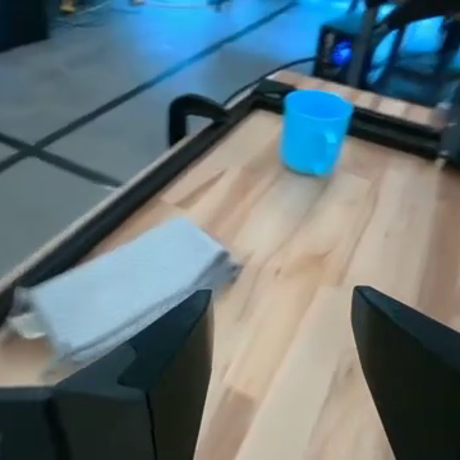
What is the longest measurement of the bright-blue mug seen at column 306, row 146? Report lengths in cm.
Answer: 11.6 centimeters.
Could you tell me the width of the bright-blue mug seen at column 306, row 146? Report lengths in cm.
Answer: 7.9 centimeters.
When you look at this photo, can you tell me which of the two, the bright-blue mug seen at column 306, row 146 or the grey-blue cloth seen at column 90, row 308, is positioned farther away from the camera that took it?
Answer: The bright-blue mug.
